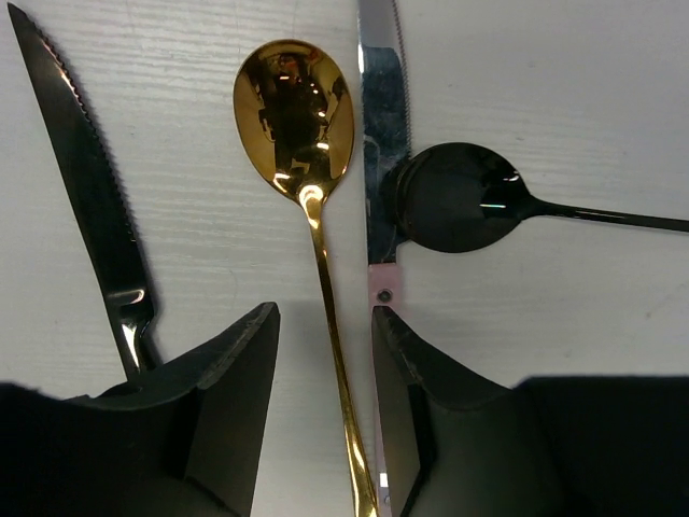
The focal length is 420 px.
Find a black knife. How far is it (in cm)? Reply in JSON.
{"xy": [97, 201], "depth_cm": 15.5}
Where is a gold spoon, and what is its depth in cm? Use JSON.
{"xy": [293, 101], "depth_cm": 13.4}
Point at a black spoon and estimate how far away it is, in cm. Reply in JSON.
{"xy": [460, 196], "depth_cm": 14.1}
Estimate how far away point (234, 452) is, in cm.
8.9
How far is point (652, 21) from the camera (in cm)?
14.5
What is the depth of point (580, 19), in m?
0.145
